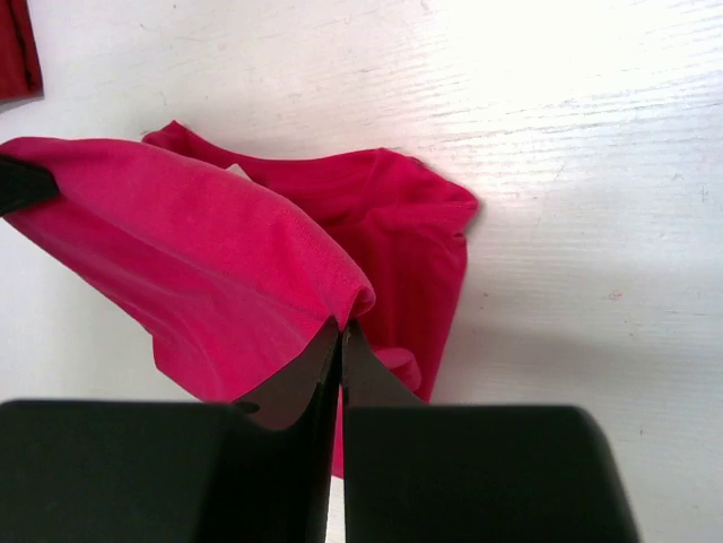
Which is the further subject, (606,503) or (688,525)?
(688,525)

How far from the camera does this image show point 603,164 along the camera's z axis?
0.21 meters

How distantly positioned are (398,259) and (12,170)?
19.7cm

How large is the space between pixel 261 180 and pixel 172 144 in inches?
3.12

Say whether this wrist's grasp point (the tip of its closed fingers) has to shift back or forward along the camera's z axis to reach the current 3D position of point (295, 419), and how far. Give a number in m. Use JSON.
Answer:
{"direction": "back", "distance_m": 0.080}

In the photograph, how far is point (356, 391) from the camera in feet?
0.28

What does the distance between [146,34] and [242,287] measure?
266mm

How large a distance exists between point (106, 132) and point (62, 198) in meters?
0.18

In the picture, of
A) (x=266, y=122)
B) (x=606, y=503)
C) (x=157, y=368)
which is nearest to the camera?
(x=606, y=503)

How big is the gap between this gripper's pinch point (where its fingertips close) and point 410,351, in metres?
0.13

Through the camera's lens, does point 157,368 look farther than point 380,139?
Yes

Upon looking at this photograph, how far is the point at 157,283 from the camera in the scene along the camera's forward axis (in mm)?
248

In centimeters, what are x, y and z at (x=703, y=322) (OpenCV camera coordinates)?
(16.1, 2.1, 20.6)

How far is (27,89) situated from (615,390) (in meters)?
0.53

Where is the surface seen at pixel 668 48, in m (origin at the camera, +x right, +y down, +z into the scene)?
(0.135, -0.101, 0.193)

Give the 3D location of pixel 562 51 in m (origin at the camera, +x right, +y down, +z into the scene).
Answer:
(0.097, -0.109, 0.211)

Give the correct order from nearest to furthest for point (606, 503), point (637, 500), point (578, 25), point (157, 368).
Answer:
point (606, 503), point (578, 25), point (637, 500), point (157, 368)

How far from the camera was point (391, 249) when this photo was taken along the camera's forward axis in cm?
26.1

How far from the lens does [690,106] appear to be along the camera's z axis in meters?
0.19

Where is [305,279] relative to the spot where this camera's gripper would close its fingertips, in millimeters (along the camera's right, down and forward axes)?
(-14, -16, 8)

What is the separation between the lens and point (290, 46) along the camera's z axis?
0.28 meters

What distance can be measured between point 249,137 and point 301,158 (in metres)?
0.05

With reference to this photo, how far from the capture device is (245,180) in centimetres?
18.4

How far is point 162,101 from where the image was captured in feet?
1.10

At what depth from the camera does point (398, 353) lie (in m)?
0.25

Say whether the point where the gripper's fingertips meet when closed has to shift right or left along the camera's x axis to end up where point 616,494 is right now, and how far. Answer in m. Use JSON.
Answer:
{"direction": "right", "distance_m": 0.024}
